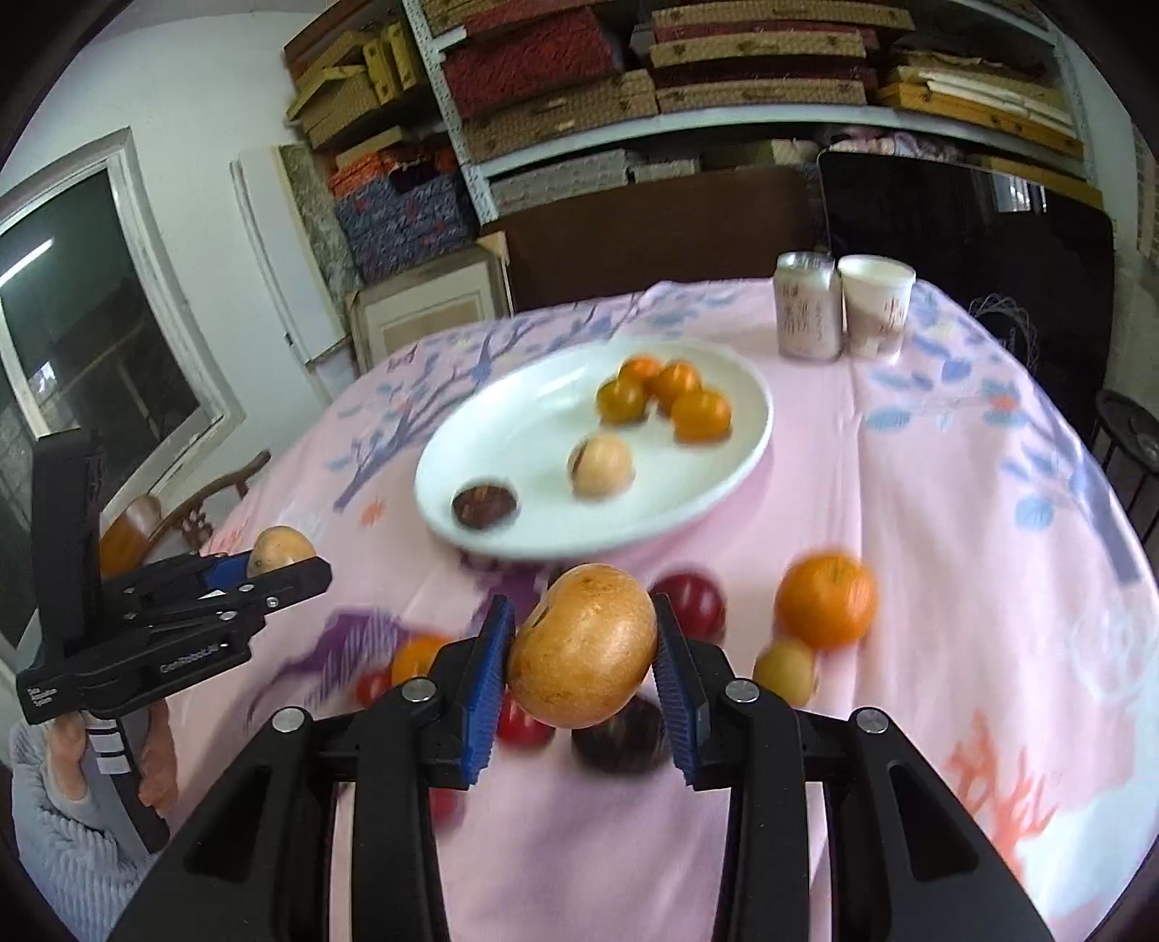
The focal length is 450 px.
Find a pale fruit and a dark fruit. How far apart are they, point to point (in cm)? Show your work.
Pale fruit: pixel (602, 464), depth ≈ 27.1 cm
Dark fruit: pixel (484, 502), depth ≈ 27.1 cm
Gap in the image plane ≈ 7.6 cm
Depth gap = 27.1 − 27.1 = 0.0 cm
Straight-line distance = √(gap in the image plane² + depth gap²) = √(7.6² + 0.0²) = 7.6 cm
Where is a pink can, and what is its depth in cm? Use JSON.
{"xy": [806, 305], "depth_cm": 32.3}
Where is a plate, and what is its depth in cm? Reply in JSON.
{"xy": [508, 450], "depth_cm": 35.9}
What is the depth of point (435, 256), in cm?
126.5
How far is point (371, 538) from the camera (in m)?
0.328
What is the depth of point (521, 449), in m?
0.354
